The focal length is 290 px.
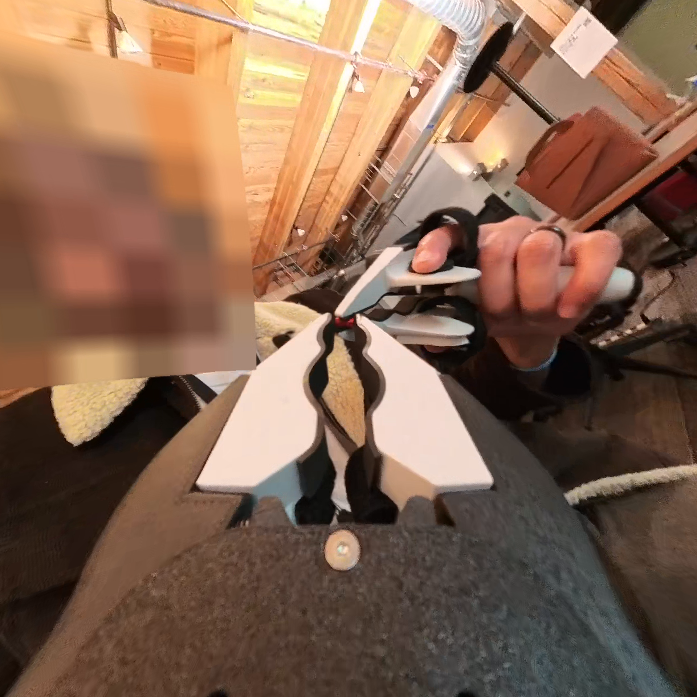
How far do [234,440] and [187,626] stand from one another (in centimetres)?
3.6

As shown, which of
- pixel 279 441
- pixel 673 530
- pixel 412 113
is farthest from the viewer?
pixel 412 113

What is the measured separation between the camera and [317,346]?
0.108 meters

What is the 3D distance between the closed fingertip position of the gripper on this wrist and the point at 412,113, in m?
4.950

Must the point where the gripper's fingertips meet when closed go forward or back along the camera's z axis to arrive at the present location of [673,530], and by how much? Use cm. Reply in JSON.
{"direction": "forward", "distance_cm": 4.0}

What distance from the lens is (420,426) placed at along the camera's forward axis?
77mm

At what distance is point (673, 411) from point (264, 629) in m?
1.511

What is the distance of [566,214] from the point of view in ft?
3.983

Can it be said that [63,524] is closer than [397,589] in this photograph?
No

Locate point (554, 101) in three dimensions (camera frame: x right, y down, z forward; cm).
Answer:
(303.8, -364.9, 431.3)

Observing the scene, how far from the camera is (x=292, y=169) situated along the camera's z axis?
3.730 meters

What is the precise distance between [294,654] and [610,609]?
4.9 cm

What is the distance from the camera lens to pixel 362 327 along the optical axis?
121 millimetres

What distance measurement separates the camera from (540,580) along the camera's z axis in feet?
0.151

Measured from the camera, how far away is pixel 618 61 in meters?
2.214

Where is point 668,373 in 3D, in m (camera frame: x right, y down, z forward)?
(1.182, 0.090, 1.079)

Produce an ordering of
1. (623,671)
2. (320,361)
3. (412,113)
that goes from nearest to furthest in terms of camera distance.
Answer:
(623,671) < (320,361) < (412,113)

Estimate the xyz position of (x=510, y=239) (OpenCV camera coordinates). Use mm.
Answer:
(94, -63, 169)

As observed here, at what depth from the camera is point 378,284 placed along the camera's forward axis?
0.160m

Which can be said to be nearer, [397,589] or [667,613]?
[397,589]

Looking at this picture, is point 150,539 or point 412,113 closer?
point 150,539

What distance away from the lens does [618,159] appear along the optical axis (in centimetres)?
108.0

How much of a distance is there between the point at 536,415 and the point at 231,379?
1321 mm

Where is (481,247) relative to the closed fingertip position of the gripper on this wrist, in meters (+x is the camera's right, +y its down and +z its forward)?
(0.080, -0.045, 0.022)

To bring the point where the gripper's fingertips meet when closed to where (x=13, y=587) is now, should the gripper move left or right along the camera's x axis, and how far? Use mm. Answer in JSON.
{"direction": "left", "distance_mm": 207}

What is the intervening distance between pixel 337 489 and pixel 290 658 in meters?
0.237

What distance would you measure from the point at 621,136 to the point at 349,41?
2726 millimetres
